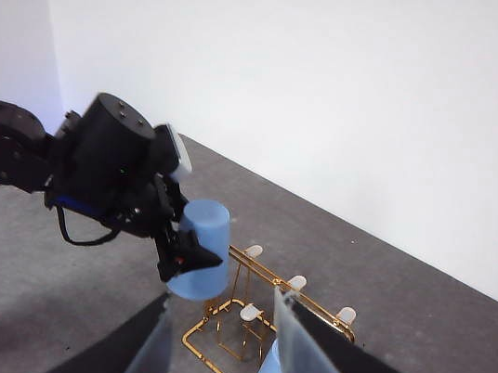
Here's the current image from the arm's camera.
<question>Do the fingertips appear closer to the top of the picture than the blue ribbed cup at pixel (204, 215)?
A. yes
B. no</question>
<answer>B</answer>
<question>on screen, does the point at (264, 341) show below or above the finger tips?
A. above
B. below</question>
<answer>B</answer>
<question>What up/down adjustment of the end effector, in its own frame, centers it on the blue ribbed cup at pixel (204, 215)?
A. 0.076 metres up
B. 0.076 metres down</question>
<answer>B</answer>
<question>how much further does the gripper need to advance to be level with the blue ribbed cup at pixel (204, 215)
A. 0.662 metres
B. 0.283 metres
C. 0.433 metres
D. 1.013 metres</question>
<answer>B</answer>
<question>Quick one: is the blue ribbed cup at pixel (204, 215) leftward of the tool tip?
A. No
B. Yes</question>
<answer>B</answer>
